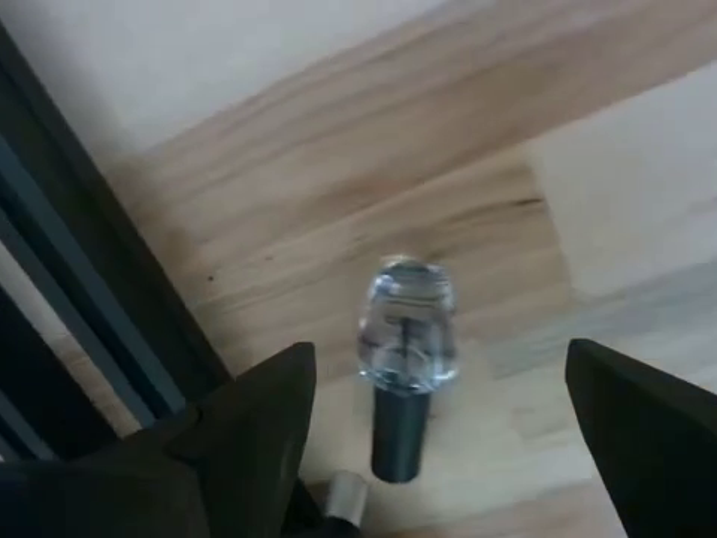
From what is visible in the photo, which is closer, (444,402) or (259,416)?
(259,416)

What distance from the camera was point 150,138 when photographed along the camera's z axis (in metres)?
0.14

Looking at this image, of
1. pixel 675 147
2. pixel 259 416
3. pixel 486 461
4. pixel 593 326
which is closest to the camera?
pixel 259 416

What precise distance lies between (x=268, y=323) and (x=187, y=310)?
0.086 feet

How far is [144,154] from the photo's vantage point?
14.0 centimetres

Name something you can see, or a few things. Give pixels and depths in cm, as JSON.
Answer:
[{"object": "black frame rail", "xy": [60, 274], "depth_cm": 14.8}]

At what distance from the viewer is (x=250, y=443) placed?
72 mm

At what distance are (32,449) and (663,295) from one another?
203mm

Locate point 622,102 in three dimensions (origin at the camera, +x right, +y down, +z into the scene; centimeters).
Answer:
(6.2, -3.9, 10.8)

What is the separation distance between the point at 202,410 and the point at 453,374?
8.8 centimetres

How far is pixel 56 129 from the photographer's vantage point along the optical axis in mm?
139

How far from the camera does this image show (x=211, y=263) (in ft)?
0.49

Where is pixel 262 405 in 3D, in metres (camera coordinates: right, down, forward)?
(-0.015, 0.021, 0.076)

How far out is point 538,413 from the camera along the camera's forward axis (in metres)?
0.14

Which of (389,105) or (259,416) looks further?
(389,105)

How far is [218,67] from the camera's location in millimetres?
126

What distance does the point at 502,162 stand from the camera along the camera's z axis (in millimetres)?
119

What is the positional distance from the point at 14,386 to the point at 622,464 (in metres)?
0.18
